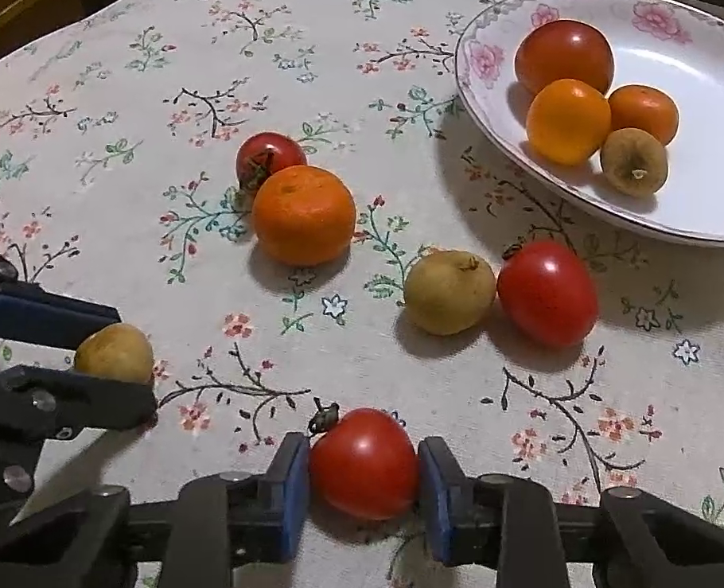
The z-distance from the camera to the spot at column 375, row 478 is 13 centimetres.
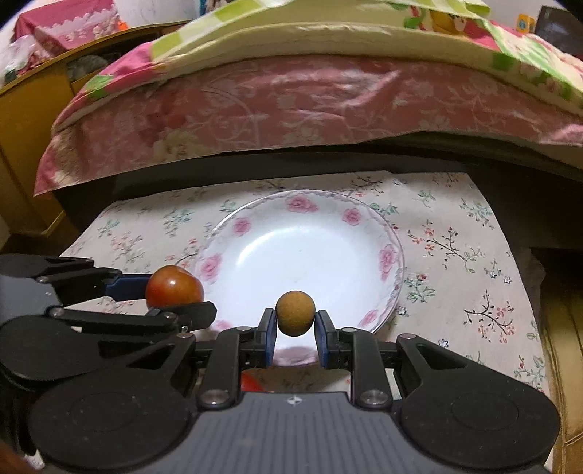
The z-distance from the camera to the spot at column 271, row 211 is 28 centimetres.
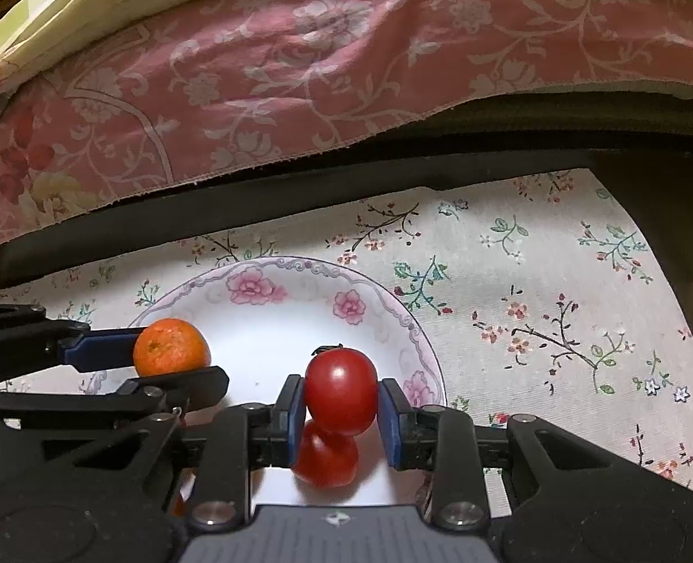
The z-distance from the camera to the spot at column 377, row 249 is 24 centimetres.
